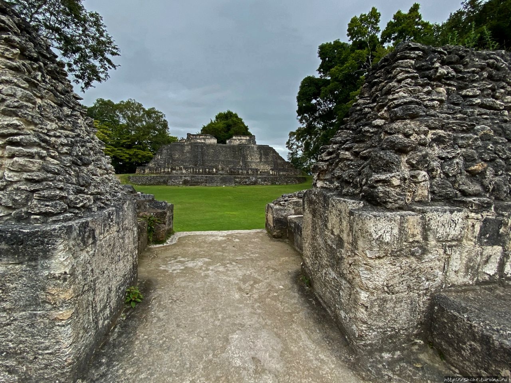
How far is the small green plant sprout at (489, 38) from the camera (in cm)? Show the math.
Edges: (486, 26), (487, 49)
Real size ≈ 31.8 cm
Apparent size = sqrt((487 - 486)^2 + (49 - 26)^2) = 23 px
Focal length ≈ 240 px
Distance = focal length * real size / apparent size = 240 * 31.8 / 23 = 331.8 cm
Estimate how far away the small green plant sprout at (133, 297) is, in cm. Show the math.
Edges: (132, 286), (132, 308)
Real size ≈ 25.3 cm
Apparent size = 308 - 286 = 22 px
Distance = focal length * real size / apparent size = 240 * 25.3 / 22 = 276.0 cm
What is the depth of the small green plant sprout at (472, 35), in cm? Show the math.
Edges: (474, 23), (464, 46)
Real size ≈ 32.0 cm
Apparent size = sqrt((474 - 464)^2 + (46 - 23)^2) = 25 px
Distance = focal length * real size / apparent size = 240 * 32.0 / 25 = 307.2 cm
